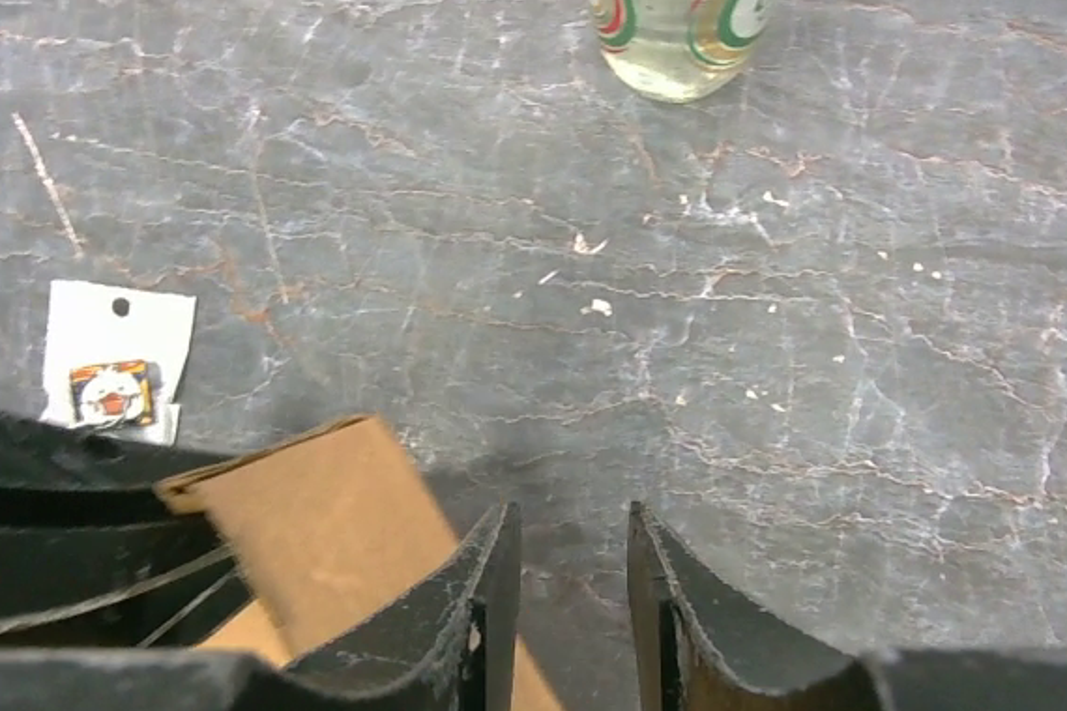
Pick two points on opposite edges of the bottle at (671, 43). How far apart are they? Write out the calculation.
True span ≈ 5.1 cm
Opposite edges: (601, 43), (753, 43)
Apparent span = 753 - 601 = 152 px
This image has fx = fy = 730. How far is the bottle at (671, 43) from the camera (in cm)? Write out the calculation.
Distance from the camera = focal length * true span / apparent span = 730 * 5.1 / 152 = 24.5 cm
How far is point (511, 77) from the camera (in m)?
0.284
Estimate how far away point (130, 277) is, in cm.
28.9
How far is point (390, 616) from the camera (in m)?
0.091
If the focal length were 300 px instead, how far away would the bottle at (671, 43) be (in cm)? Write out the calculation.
Distance from the camera = focal length * true span / apparent span = 300 * 5.1 / 152 = 10.1 cm
